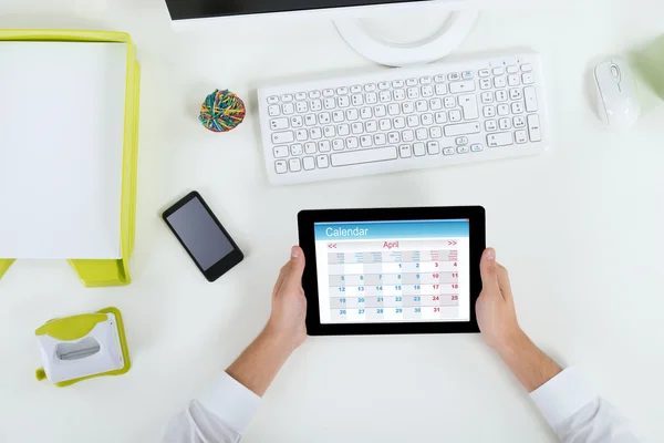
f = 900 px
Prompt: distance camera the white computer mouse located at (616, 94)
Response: Estimated at 1.31 m.

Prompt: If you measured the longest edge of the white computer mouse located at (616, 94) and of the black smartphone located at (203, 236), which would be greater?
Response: my pick is the black smartphone

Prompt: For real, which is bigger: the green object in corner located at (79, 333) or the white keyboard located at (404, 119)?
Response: It'd be the white keyboard.

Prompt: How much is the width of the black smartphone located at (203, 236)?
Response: I'd put it at 0.06 m.

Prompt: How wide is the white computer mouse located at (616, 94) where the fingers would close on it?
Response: It's about 0.06 m across.

